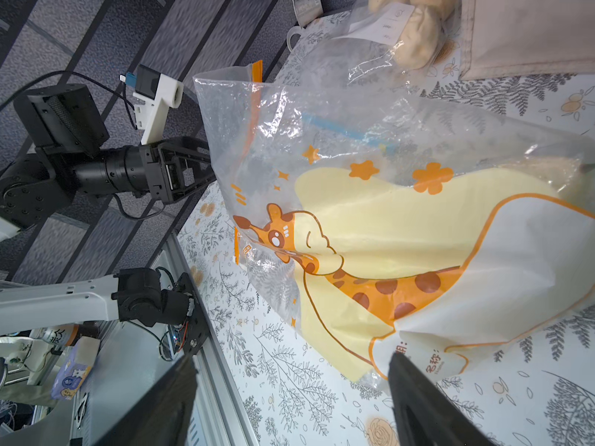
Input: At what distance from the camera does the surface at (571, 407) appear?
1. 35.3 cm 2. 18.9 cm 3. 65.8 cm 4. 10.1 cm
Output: 2
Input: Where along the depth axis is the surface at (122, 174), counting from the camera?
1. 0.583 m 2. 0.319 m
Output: 2
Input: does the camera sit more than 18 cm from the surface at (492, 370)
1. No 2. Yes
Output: 2
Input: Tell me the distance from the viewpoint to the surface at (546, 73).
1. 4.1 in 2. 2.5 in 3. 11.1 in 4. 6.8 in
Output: 3
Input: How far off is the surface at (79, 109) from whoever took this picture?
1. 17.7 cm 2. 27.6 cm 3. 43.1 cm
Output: 2
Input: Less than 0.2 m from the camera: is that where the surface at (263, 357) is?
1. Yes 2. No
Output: 2
